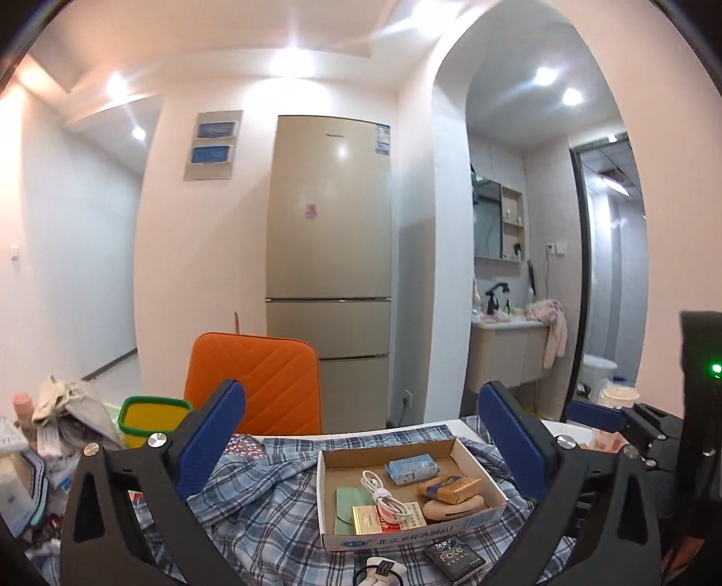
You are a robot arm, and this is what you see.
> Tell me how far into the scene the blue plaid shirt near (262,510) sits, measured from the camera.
11 in
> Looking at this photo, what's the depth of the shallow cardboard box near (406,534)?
9 in
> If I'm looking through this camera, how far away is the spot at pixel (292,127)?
39 in
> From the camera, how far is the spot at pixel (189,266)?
54 in
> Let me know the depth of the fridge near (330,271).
43 in
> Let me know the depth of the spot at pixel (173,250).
53 in
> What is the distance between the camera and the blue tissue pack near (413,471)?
14 in
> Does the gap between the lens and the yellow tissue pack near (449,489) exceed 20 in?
no
